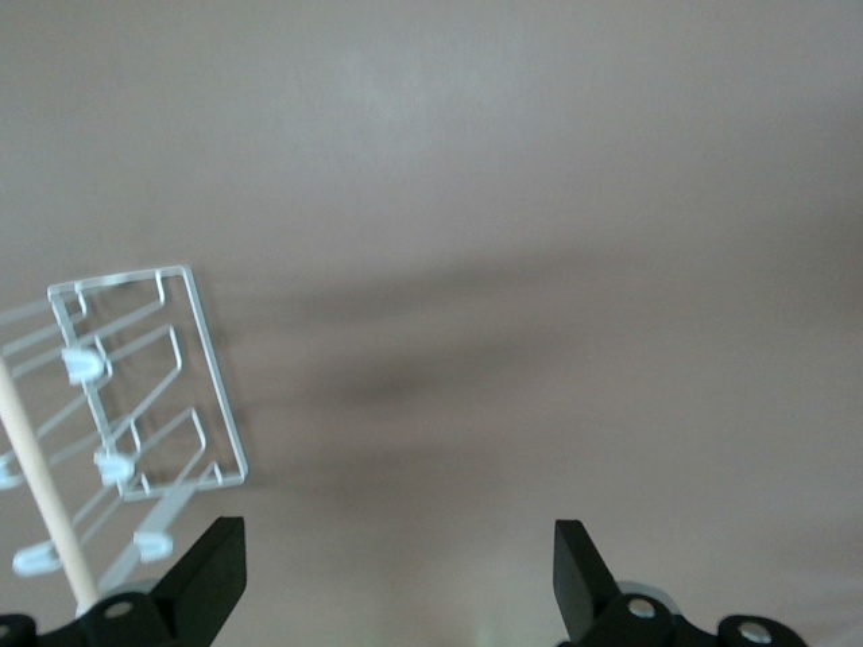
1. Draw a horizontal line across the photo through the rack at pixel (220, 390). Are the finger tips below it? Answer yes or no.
yes
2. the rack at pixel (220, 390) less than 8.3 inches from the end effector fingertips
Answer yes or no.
no
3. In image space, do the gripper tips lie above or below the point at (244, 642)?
above
